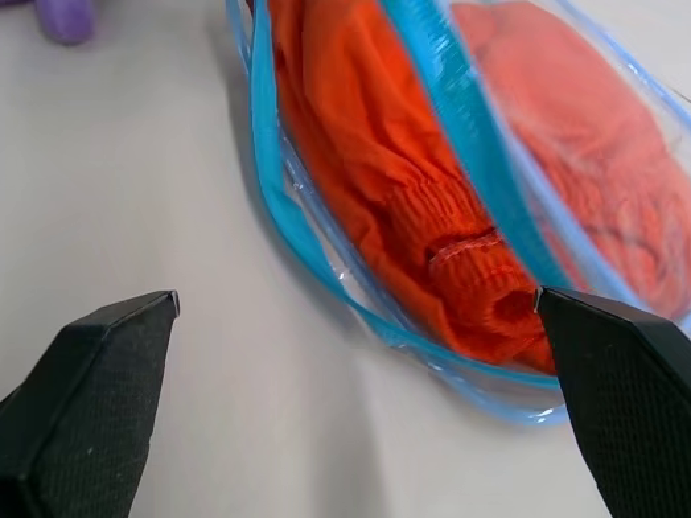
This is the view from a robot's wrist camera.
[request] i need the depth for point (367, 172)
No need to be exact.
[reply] It's about 8 in away.
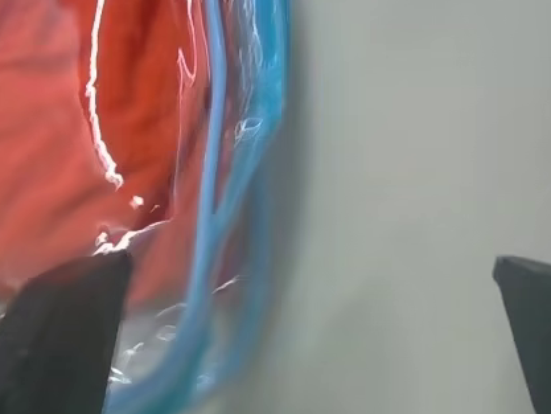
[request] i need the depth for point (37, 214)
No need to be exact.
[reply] It's about 6 in away.
